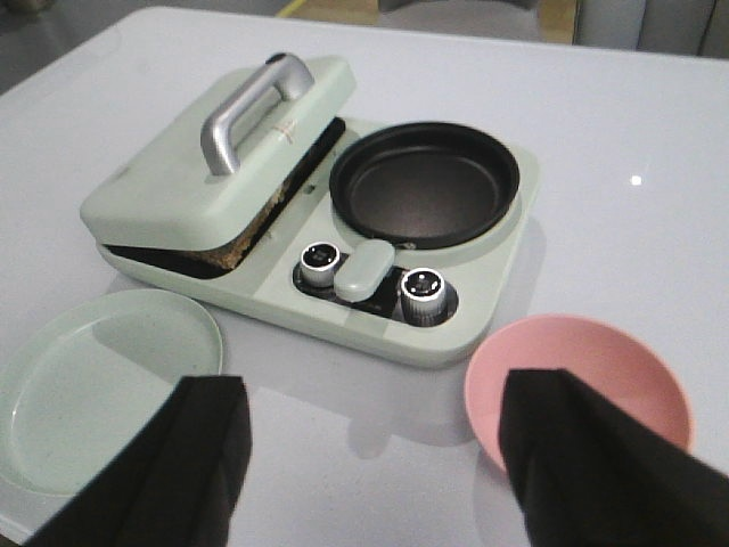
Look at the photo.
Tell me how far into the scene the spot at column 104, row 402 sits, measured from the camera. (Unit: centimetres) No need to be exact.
Around 45 centimetres.
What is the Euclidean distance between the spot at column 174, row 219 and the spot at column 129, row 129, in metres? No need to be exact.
They're about 0.39 metres apart.
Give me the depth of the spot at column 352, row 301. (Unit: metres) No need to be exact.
Close to 0.38 metres.
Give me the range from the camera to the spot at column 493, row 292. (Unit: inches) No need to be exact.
The depth is 16 inches.
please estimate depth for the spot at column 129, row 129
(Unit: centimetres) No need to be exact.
The spot at column 129, row 129 sits about 74 centimetres away.
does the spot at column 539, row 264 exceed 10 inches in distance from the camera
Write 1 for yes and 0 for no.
1
